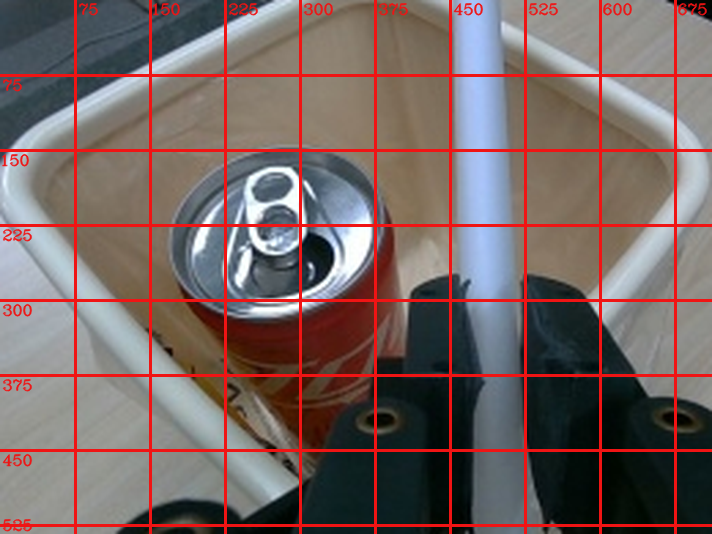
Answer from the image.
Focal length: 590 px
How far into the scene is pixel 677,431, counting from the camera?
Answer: About 6.3 centimeters.
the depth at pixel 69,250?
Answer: Looks like 16.0 centimeters.
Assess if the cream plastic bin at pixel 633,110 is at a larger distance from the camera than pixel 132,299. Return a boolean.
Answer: False
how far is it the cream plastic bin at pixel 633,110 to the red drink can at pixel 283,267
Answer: Around 11.6 centimeters.
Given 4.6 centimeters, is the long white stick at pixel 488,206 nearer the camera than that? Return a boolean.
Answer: False
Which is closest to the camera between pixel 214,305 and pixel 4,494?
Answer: I'd say pixel 214,305.
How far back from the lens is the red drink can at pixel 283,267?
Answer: It's about 15.2 centimeters away.
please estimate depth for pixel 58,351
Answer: Estimated at 32.3 centimeters.
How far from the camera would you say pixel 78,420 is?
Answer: Looks like 30.0 centimeters.
